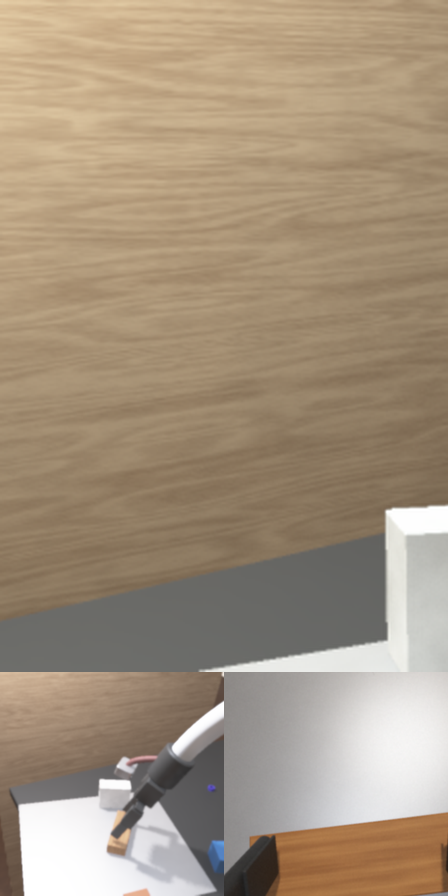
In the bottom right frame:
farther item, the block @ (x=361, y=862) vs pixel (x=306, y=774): pixel (x=306, y=774)
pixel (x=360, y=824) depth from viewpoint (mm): 148
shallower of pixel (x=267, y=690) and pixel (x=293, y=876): pixel (x=293, y=876)
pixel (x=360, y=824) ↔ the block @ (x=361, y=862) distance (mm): 23
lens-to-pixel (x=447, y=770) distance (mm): 171
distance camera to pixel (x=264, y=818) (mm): 188
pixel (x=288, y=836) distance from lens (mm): 154
